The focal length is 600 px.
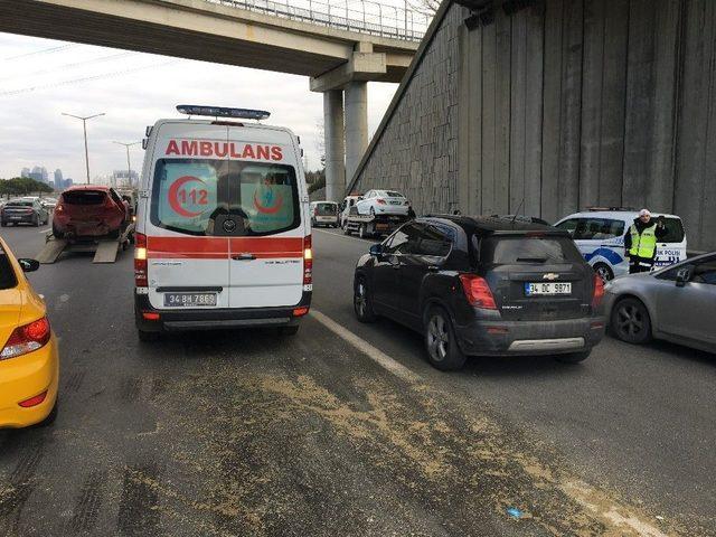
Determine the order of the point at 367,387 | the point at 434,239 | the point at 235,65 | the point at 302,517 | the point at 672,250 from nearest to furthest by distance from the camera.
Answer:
the point at 302,517 < the point at 367,387 < the point at 434,239 < the point at 672,250 < the point at 235,65

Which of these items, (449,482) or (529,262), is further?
(529,262)

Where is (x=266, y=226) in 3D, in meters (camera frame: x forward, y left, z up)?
(6.27, 0.96, 0.44)

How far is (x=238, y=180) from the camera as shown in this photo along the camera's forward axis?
6.16 m

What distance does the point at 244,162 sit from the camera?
617cm

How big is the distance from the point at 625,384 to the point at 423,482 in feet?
9.74

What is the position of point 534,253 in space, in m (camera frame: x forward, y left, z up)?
(5.73, -1.69, 0.15)

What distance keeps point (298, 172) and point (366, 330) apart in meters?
2.35

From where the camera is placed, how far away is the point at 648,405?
5051 millimetres

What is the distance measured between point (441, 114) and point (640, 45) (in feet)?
41.8

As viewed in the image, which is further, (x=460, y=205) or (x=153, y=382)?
(x=460, y=205)

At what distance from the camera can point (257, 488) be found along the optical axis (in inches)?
139

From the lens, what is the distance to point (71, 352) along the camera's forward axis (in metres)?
6.55

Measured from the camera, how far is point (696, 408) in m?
4.98

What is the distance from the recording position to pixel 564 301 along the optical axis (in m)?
5.66

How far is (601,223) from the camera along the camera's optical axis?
1155 centimetres

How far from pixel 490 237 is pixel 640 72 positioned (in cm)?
1442

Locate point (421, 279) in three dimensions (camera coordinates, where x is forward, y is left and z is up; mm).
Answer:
(6406, -680, -114)

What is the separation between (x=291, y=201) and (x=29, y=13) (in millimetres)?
31209

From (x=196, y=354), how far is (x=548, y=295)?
3.71 m

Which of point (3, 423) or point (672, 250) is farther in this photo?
point (672, 250)

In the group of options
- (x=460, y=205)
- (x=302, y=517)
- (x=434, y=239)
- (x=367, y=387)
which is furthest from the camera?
(x=460, y=205)

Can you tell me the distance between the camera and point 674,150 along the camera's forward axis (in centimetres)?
1612
